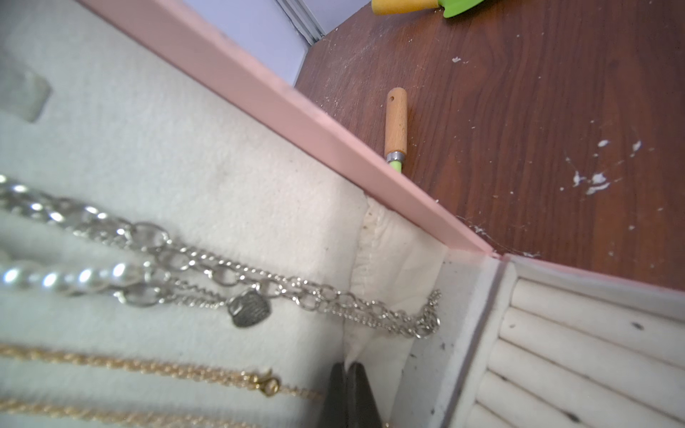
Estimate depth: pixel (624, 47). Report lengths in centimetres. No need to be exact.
16 centimetres

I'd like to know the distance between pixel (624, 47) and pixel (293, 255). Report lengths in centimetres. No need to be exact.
25 centimetres

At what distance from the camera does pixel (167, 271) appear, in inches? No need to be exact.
3 inches

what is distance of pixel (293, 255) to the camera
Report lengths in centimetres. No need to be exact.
9 centimetres

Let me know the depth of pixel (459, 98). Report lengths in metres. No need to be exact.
0.23 metres

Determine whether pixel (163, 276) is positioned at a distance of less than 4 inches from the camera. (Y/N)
Y

